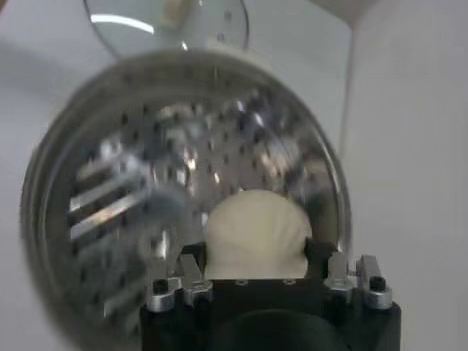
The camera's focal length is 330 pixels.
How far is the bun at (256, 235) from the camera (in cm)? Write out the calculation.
True size ≈ 7.2 cm
Opposite edges: (207, 235), (311, 235)
Size in the image = 311 - 207 = 104 px
Depth = focal length * true size / size in the image = 330 * 7.2 / 104 = 22.8 cm
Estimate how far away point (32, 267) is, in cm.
22.4
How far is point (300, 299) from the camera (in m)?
0.153
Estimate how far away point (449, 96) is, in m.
0.486
